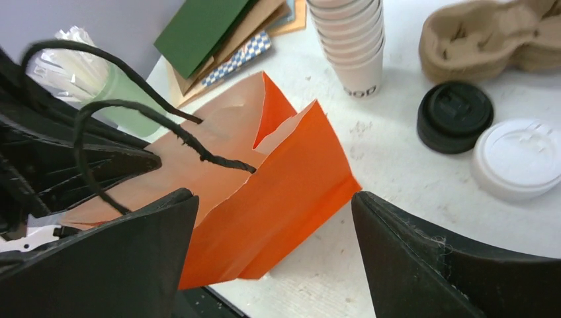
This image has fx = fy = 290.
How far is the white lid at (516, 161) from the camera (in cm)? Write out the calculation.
True size ≈ 10.0 cm
Edges: (516, 118), (516, 201)
Size in the image = 201 − 118 = 83 px
Distance = focal length × true size ÷ size in the image = 290 × 10.0 ÷ 83 = 34.9 cm
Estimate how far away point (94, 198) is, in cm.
20.7
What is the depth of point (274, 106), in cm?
22.2
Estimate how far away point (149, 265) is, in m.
0.10
